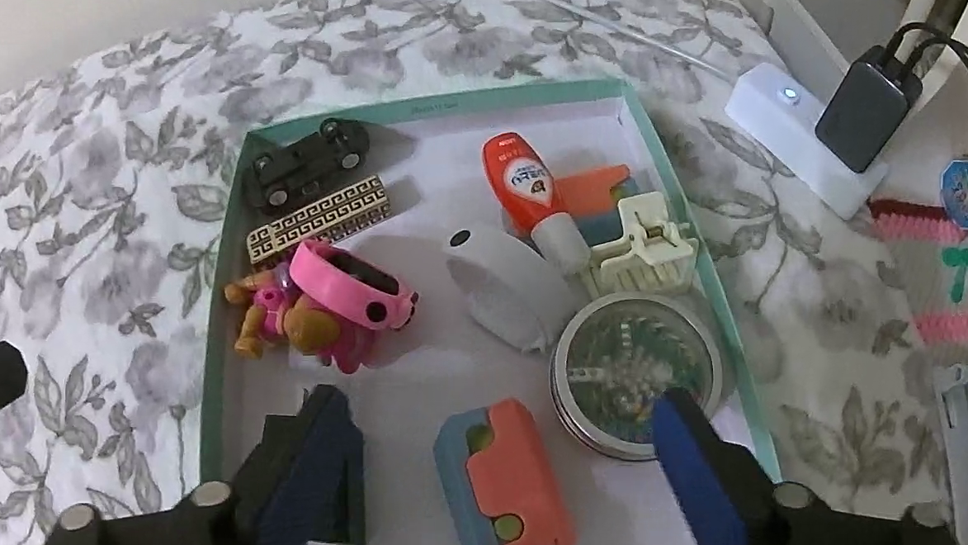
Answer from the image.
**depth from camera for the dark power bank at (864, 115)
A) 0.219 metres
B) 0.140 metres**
A) 0.219 metres

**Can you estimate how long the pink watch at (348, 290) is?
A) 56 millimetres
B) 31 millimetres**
A) 56 millimetres

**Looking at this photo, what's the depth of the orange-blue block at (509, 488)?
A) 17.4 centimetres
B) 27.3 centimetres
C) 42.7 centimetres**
A) 17.4 centimetres

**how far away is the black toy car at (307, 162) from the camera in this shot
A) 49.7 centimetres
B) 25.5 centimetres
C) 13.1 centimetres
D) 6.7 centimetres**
B) 25.5 centimetres

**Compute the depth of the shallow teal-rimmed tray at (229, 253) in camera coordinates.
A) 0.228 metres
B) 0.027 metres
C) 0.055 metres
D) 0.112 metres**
A) 0.228 metres

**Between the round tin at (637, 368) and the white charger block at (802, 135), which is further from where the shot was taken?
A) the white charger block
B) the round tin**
A) the white charger block

